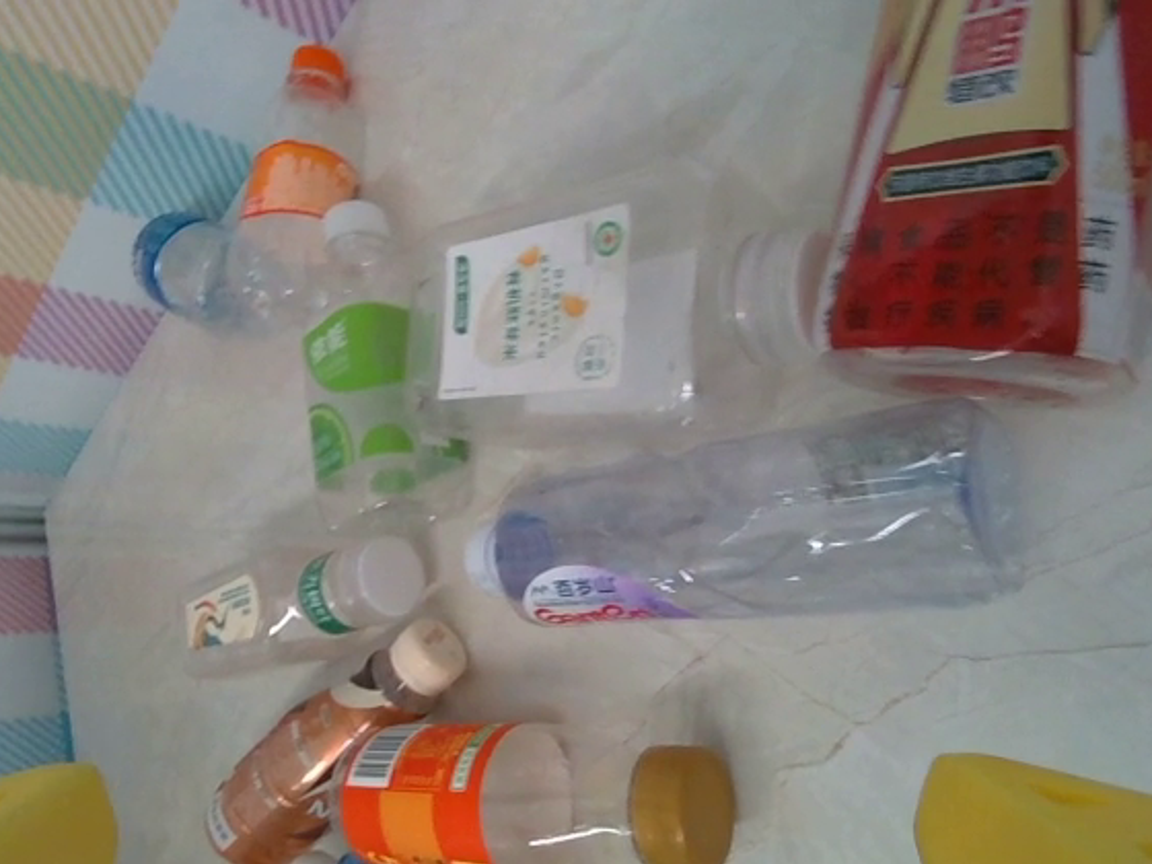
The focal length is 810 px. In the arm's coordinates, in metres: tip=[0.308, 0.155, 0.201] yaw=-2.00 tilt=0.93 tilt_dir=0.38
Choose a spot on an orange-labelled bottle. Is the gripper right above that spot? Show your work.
Orange-labelled bottle: at (468, 803)
Where the gripper would land: (978, 679)
Error right in the picture ≈ -0.150 m
Error up in the picture ≈ -0.048 m
Picture right, in the arm's axes = (cos(yaw), sin(yaw)) = (cos(-2.00), sin(-2.00)) = (-0.416, -0.909)
Picture up, in the arm's axes = (-sin(yaw), cos(yaw)) = (0.909, -0.416)
Move = error right · picture right + error up · picture up = -0.150 · (-0.416, -0.909) + (-0.048) · (0.909, -0.416) = (0.019, 0.156) m
New position = tip + move = (0.308, 0.155) + (0.019, 0.156) = (0.327, 0.311) m
Distance to move = √(0.019² + 0.156²) = 0.157 m
Lined up (within 0.02 m)? 0.157 ≥ 0.02, so no
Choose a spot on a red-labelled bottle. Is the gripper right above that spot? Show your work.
Red-labelled bottle: at (1002, 206)
Where the gripper would land: (978, 679)
Error right in the picture ≈ 0.030 m
Error up in the picture ≈ 0.105 m
Picture right, in the arm's axes = (cos(yaw), sin(yaw)) = (cos(-2.00), sin(-2.00)) = (-0.416, -0.909)
Picture up, in the arm's axes = (-sin(yaw), cos(yaw)) = (0.909, -0.416)
Move = error right · picture right + error up · picture up = 0.030 · (-0.416, -0.909) + 0.105 · (0.909, -0.416) = (0.083, -0.071) m
New position = tip + move = (0.308, 0.155) + (0.083, -0.071) = (0.391, 0.084) m
Distance to move = √(0.083² + (-0.071)²) = 0.109 m
Lined up (within 0.02 m)? 0.109 ≥ 0.02, so no
